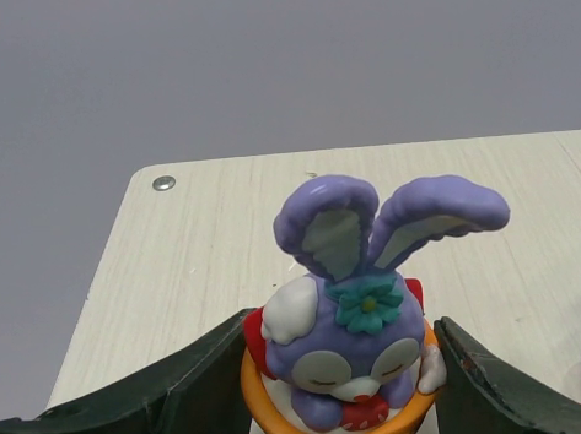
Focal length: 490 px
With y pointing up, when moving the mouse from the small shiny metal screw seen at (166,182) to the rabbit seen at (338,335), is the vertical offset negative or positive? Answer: Negative
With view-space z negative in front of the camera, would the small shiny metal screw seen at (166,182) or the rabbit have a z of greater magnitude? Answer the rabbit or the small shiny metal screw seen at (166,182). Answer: The small shiny metal screw
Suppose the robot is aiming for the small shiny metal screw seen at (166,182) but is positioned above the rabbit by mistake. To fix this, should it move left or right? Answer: Left
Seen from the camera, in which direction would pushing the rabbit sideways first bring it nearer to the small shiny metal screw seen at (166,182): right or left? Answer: Left
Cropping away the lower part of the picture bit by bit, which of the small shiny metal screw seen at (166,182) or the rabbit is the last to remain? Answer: The small shiny metal screw
